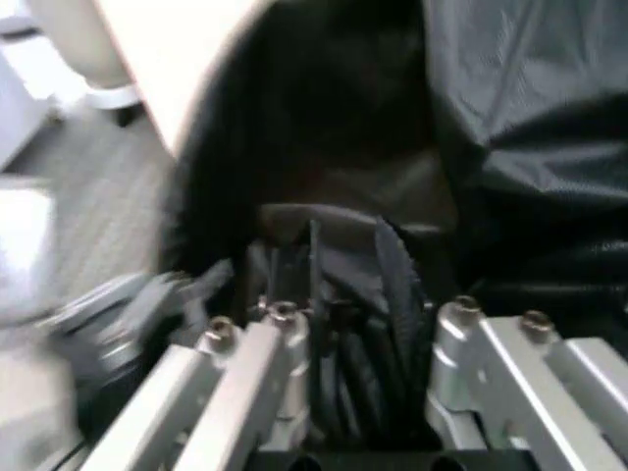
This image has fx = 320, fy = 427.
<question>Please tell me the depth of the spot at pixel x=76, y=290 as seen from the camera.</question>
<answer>748 millimeters</answer>
